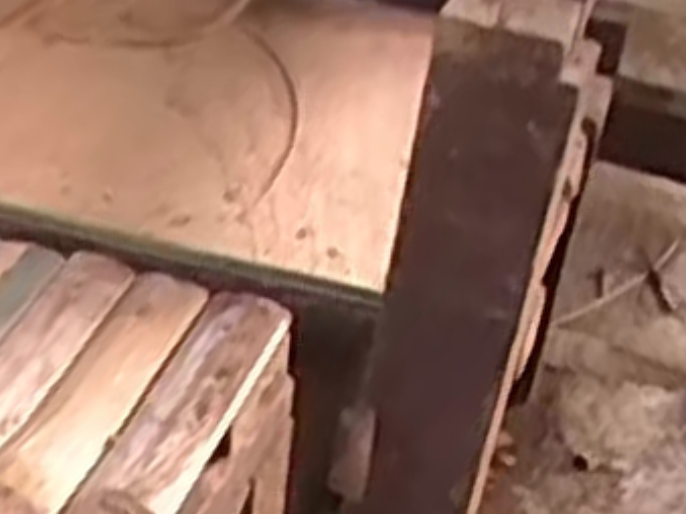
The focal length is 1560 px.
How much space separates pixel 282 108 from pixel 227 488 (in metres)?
0.32

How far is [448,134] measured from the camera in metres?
0.60

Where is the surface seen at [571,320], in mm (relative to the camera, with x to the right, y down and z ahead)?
(188, 53, 1313)

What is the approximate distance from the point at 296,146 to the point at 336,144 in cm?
2.1

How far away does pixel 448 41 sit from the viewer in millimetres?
588

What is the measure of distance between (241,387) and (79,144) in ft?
0.89

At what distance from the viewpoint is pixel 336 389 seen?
2.298ft

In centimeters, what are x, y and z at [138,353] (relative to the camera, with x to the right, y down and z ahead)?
(-7.3, 3.5, 55.7)

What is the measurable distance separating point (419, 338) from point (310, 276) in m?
0.07

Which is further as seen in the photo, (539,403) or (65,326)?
(539,403)

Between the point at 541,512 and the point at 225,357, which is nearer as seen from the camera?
the point at 225,357

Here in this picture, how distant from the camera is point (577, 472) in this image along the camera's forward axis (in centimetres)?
117.7

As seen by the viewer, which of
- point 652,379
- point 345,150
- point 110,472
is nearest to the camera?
point 110,472

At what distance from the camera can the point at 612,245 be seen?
1.38m

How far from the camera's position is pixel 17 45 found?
2.832 ft

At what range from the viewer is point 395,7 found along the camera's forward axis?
93.6 cm

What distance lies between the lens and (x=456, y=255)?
0.63 meters

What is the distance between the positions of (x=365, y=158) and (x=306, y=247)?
0.282 feet

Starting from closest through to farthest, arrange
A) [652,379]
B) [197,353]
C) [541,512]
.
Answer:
1. [197,353]
2. [541,512]
3. [652,379]

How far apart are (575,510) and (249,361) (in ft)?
2.07

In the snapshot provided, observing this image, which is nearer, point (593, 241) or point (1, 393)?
point (1, 393)

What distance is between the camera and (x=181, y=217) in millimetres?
739

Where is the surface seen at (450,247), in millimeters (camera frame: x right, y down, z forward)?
(42, -4, 629)
